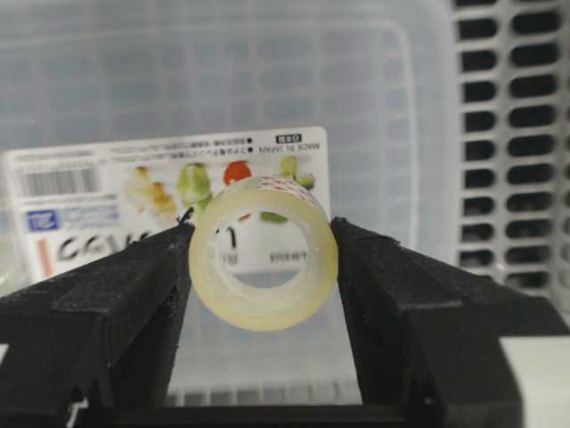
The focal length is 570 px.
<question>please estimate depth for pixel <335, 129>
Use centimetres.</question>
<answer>Maybe 19.8 cm.</answer>
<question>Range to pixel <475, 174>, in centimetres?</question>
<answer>Pixel <475, 174> sits about 28.1 cm away.</answer>
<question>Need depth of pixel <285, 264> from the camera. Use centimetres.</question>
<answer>It's about 21.1 cm away.</answer>
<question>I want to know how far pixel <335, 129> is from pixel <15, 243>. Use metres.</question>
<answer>0.123 m or so.</answer>
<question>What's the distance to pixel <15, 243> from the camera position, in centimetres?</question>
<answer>The camera is 20.7 cm from pixel <15, 243>.</answer>
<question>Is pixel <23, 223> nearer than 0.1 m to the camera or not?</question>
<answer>no</answer>
